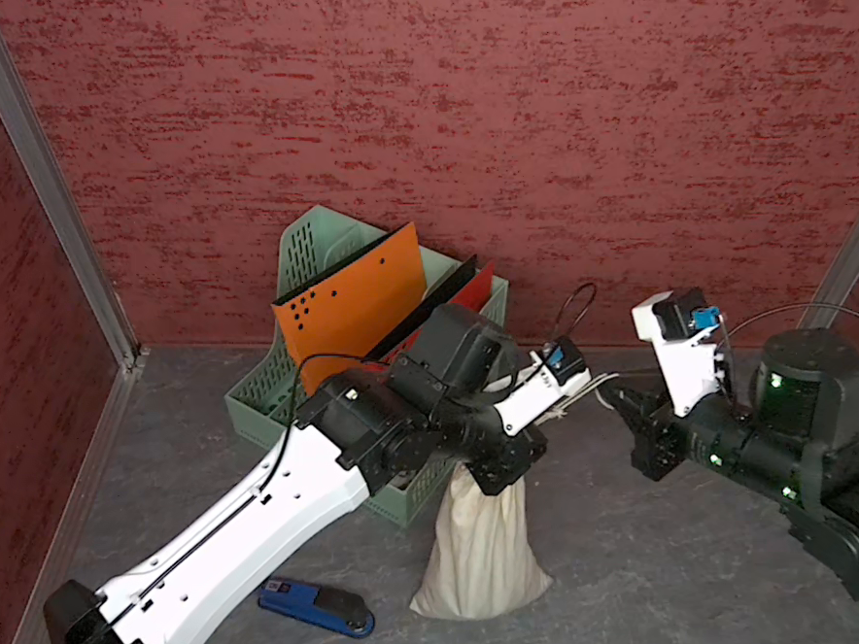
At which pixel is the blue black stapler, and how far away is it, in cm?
(345, 613), 92.4 cm
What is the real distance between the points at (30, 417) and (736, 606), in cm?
100.7
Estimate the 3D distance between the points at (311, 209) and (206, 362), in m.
0.352
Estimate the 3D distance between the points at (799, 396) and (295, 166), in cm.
76.9
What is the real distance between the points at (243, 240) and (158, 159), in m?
0.163
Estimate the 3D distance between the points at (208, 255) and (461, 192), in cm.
41.5
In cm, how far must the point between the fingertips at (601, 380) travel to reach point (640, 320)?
10.4
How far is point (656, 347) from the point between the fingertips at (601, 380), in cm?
10.7
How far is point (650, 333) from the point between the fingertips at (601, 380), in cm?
11.1
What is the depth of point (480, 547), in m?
0.779
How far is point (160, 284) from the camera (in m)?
1.168
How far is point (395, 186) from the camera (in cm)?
101.8
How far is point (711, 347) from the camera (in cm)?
52.5
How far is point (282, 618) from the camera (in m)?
0.921
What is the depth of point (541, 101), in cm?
91.8
